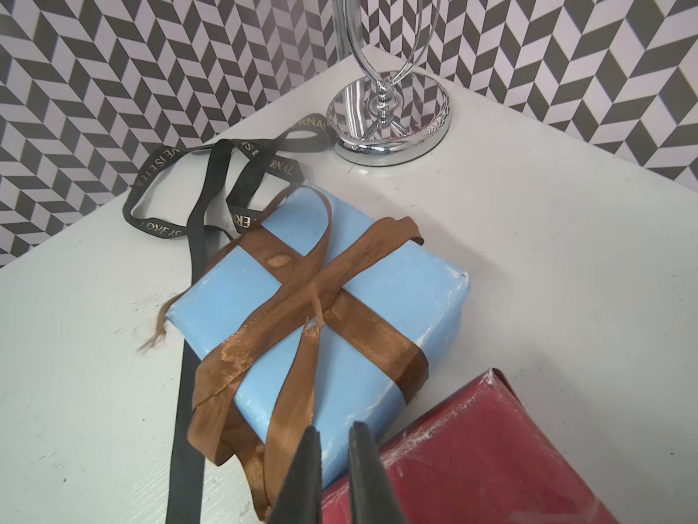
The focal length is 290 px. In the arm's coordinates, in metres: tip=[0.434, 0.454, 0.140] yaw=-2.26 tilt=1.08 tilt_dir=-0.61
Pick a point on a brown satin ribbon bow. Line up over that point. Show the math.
Brown satin ribbon bow: at (310, 302)
Spot straight below the gripper: (338, 455)
Error right in the image: about -0.012 m
Error up in the image: about 0.072 m
Image right, in the arm's axes = (cos(yaw), sin(yaw)) = (cos(-2.26), sin(-2.26)) = (-0.636, -0.772)
Image up, in the arm's axes = (-sin(yaw), cos(yaw)) = (0.772, -0.636)
Move = error right * image right + error up * image up = -0.012 * (-0.636, -0.772) + 0.072 * (0.772, -0.636) = (0.063, -0.037) m
New position = tip + move = (0.434, 0.454) + (0.063, -0.037) = (0.497, 0.417) m
Distance to move = sqrt(0.063^2 + (-0.037)^2) = 0.073 m
Lined up before the move (within 0.02 m)? 0.073 >= 0.02, so no
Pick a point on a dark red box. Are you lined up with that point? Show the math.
Dark red box: at (473, 464)
Spot straight below the gripper: (338, 455)
Error right in the image: about 0.055 m
Error up in the image: about -0.004 m
Image right, in the arm's axes = (cos(yaw), sin(yaw)) = (cos(-2.26), sin(-2.26)) = (-0.636, -0.772)
Image up, in the arm's axes = (-sin(yaw), cos(yaw)) = (0.772, -0.636)
Move = error right * image right + error up * image up = 0.055 * (-0.636, -0.772) + (-0.004) * (0.772, -0.636) = (-0.038, -0.040) m
New position = tip + move = (0.434, 0.454) + (-0.038, -0.040) = (0.396, 0.414) m
Distance to move = sqrt((-0.038)^2 + (-0.040)^2) = 0.055 m
Lined up (within 0.02 m)? 0.055 >= 0.02, so no
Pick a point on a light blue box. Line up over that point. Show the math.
Light blue box: at (415, 290)
Spot straight below the gripper: (338, 455)
Error right in the image: about 0.049 m
Error up in the image: about 0.076 m
Image right, in the arm's axes = (cos(yaw), sin(yaw)) = (cos(-2.26), sin(-2.26)) = (-0.636, -0.772)
Image up, in the arm's axes = (-sin(yaw), cos(yaw)) = (0.772, -0.636)
Move = error right * image right + error up * image up = 0.049 * (-0.636, -0.772) + 0.076 * (0.772, -0.636) = (0.028, -0.086) m
New position = tip + move = (0.434, 0.454) + (0.028, -0.086) = (0.462, 0.368) m
Distance to move = sqrt(0.028^2 + (-0.086)^2) = 0.090 m
Lined up before the move (within 0.02 m)? 0.090 >= 0.02, so no
